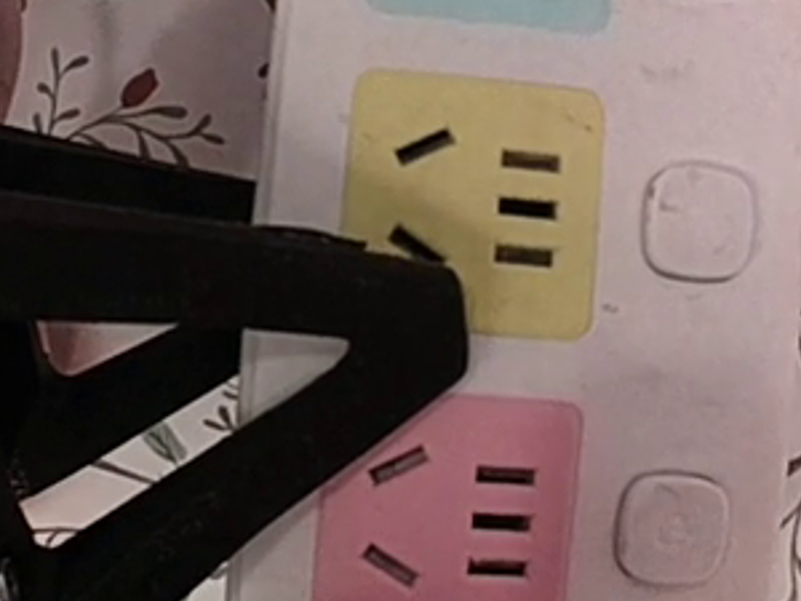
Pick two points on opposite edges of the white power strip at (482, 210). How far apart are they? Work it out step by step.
Physical size: about 7.2 cm
Endpoints: (263, 195), (798, 233)
Apparent size = sqrt((798 - 263)^2 + (233 - 195)^2) = 536 px
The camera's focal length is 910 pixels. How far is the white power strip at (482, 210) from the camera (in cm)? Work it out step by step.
Distance from the camera = focal length * physical size / apparent size = 910 * 7.2 / 536 = 12.2 cm
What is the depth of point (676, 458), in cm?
11.2
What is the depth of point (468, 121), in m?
0.117
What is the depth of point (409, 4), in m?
0.118
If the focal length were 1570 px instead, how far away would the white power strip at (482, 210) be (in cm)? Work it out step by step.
Distance from the camera = focal length * physical size / apparent size = 1570 * 7.2 / 536 = 21.1 cm
